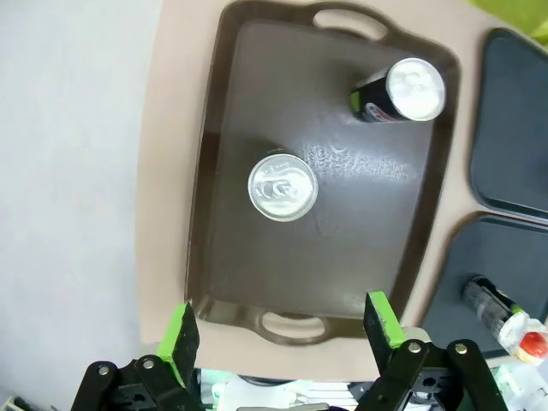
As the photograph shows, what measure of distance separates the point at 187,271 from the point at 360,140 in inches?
10.10

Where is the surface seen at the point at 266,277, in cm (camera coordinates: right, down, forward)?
(-0.9, 8.7, 38.9)

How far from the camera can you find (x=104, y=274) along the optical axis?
1238 millimetres

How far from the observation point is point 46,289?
4.133 ft

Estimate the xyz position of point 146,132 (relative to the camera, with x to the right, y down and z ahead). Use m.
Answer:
(-0.152, -0.092, 0.343)

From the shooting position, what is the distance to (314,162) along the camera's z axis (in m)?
0.352

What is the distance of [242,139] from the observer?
345mm

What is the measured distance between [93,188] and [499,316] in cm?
134.9

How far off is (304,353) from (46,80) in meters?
1.430

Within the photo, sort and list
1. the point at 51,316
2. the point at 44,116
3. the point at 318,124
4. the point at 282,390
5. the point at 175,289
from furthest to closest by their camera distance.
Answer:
the point at 51,316 → the point at 44,116 → the point at 282,390 → the point at 175,289 → the point at 318,124

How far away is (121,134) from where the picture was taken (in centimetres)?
109.1

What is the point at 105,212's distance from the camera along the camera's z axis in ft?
3.826

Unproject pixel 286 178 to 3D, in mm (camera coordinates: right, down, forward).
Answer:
(10, -24, 236)

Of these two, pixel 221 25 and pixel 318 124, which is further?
pixel 318 124

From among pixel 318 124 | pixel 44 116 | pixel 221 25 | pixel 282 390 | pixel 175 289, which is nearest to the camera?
pixel 221 25

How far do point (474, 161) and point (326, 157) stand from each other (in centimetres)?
20.7

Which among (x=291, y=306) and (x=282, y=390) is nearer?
(x=291, y=306)

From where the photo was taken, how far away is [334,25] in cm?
31.1

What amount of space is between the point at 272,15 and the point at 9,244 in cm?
169.7

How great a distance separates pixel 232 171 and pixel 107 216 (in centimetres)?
104.3

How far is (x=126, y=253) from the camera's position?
1.213 metres

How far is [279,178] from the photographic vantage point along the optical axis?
236 mm
